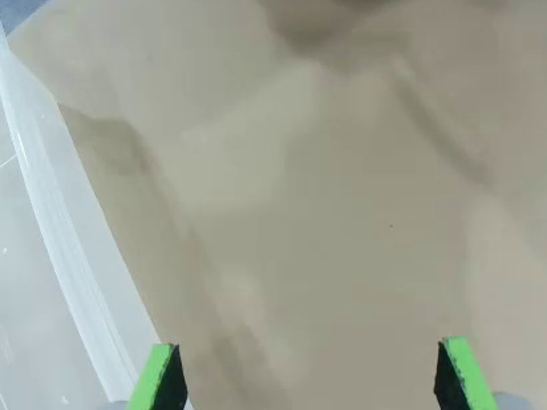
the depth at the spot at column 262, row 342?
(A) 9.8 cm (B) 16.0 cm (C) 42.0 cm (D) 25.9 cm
D
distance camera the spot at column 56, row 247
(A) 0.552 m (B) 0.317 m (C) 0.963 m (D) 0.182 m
D
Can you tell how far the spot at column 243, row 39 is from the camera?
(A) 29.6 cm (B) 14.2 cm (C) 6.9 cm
A
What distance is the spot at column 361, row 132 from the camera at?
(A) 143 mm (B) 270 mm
B
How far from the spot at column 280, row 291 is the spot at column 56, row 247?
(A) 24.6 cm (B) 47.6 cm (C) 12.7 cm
C
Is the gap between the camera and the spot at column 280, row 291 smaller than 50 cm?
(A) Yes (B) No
A
